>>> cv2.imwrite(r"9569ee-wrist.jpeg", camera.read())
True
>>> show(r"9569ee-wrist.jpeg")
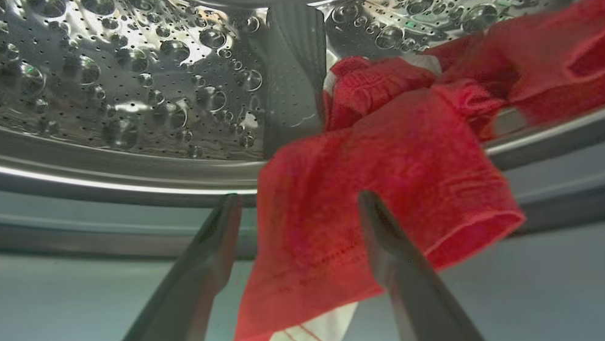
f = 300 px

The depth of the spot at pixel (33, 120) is 20.7cm.
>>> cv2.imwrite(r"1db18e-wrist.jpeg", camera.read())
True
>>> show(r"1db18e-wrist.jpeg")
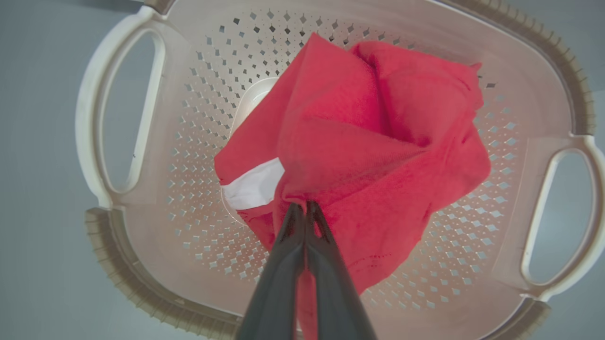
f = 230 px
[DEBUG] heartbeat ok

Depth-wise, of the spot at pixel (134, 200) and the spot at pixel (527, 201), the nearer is the spot at pixel (134, 200).
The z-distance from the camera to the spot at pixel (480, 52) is 15.1cm.
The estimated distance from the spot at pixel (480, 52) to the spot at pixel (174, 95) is 21.2cm.
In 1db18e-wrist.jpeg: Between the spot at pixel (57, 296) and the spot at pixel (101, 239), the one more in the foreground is the spot at pixel (101, 239).
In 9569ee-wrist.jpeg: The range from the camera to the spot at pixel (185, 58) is 27.3cm.
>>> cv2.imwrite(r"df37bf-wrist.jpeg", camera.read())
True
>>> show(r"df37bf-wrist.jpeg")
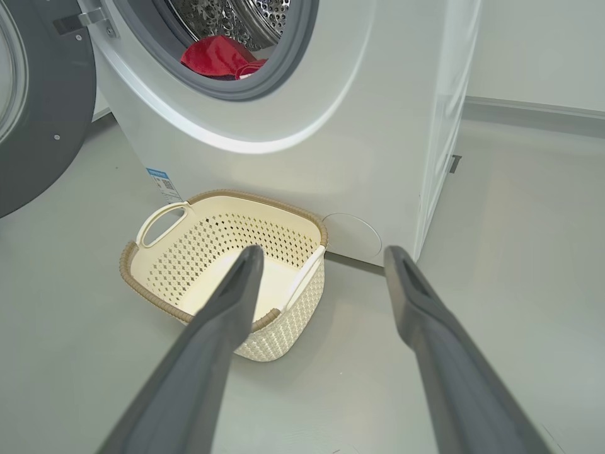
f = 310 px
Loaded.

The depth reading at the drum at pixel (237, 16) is 76.0cm.
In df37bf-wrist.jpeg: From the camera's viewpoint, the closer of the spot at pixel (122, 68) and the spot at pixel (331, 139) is the spot at pixel (331, 139).
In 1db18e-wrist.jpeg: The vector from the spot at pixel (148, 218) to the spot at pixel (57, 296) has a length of 20.2cm.
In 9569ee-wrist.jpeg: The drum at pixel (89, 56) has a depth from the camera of 23.8cm.
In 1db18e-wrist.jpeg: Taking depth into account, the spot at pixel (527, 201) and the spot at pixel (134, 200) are 27.4cm apart.
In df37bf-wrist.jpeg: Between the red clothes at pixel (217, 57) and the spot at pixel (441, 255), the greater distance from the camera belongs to the spot at pixel (441, 255).
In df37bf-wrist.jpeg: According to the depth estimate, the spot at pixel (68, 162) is 52.8cm from the camera.
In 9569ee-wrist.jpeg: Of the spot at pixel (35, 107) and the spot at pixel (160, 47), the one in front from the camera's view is the spot at pixel (35, 107).
